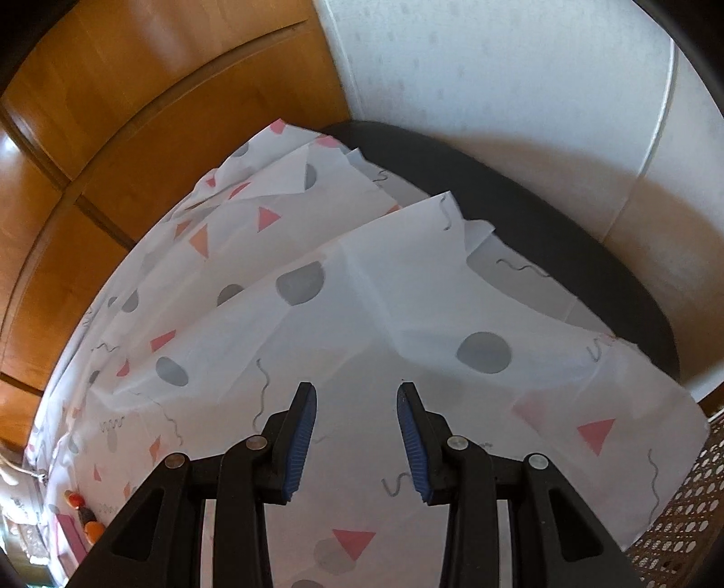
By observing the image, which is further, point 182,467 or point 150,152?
point 150,152

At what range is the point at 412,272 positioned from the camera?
0.153m

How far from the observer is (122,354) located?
22.7 cm

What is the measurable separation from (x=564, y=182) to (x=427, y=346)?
219mm

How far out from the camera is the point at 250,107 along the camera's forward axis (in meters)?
0.273

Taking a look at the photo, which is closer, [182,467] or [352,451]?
[182,467]

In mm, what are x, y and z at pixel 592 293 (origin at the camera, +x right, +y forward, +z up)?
(183, 158, 17)

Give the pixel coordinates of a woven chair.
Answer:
[678,511]

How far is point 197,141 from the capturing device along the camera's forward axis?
261 mm

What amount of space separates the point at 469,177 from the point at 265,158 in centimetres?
20.8

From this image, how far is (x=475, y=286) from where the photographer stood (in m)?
0.184

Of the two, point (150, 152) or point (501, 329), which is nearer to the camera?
point (501, 329)

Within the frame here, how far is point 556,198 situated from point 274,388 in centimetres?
30.9

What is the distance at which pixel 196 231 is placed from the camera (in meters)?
0.235

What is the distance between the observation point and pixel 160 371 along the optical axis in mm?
182

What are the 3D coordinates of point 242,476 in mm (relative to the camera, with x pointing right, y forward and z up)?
(-30, 61, -43)

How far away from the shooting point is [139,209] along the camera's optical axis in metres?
0.265
